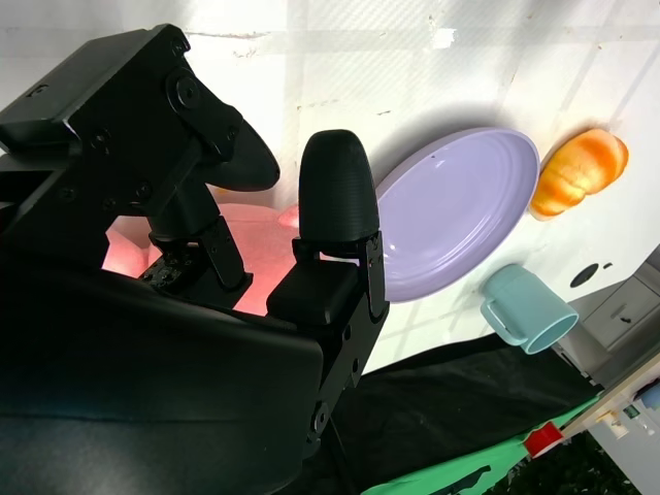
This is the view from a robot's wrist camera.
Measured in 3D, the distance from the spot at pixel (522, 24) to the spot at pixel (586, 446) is 4.14 meters.
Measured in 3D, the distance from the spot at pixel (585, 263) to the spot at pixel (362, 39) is 0.56 meters.
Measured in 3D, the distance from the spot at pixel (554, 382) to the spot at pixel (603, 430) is 1.58 meters.
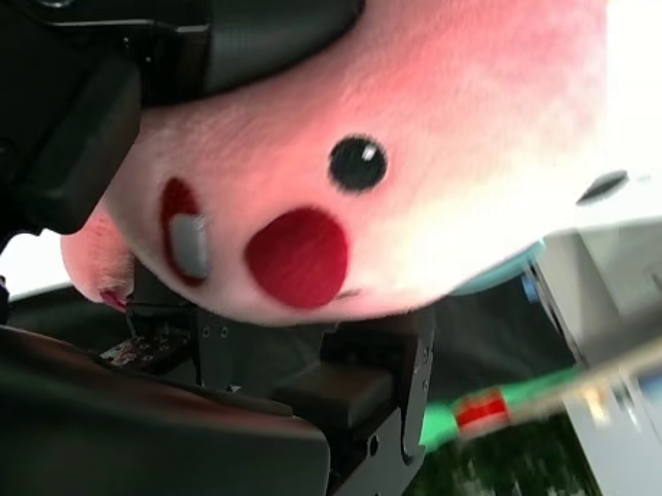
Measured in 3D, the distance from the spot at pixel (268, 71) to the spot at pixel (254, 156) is 0.01 meters.
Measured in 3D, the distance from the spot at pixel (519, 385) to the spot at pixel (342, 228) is 0.93 meters.
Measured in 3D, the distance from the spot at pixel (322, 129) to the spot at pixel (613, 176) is 0.52 meters.
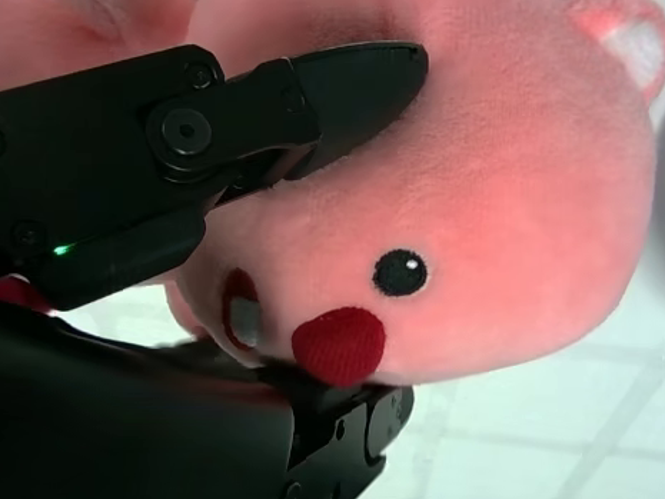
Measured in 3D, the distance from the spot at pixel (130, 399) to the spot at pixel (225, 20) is 0.08 meters.
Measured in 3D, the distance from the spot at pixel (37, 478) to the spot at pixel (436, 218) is 0.08 meters.
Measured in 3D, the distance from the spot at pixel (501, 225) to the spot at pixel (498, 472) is 0.30 meters.
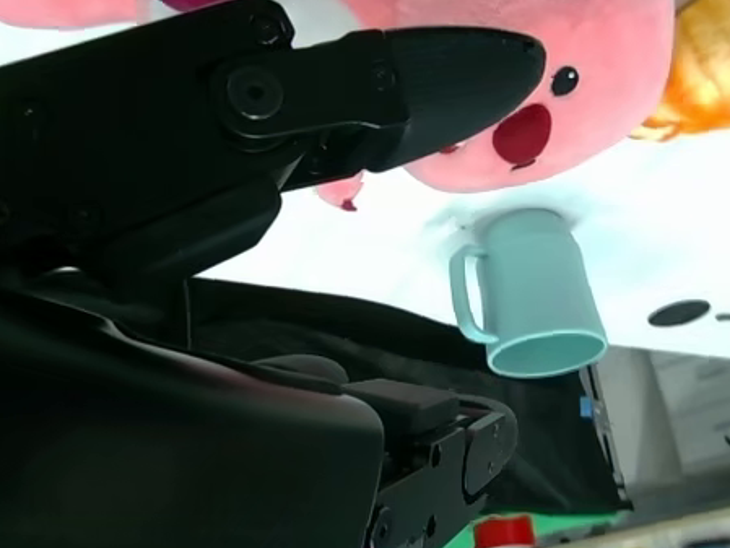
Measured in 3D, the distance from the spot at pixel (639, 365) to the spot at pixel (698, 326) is 1.47 meters.
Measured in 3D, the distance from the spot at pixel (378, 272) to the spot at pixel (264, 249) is 0.09 meters.
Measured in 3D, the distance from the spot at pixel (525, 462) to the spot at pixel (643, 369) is 1.16 meters.
